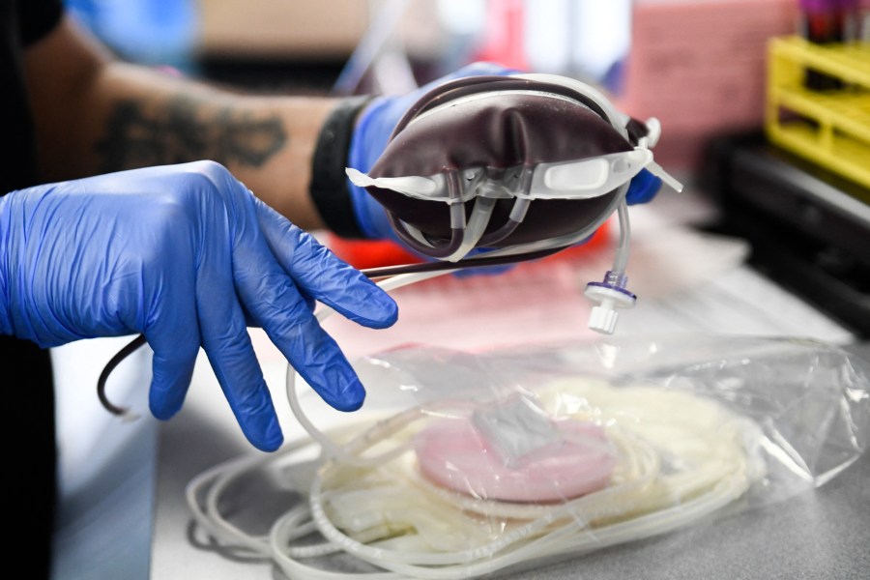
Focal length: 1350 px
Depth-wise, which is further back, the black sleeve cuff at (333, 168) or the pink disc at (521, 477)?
black sleeve cuff
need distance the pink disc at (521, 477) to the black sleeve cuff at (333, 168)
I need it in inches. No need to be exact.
10
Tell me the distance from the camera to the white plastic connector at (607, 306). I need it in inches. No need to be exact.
22
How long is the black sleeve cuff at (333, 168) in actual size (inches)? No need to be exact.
3
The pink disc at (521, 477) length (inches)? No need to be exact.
3
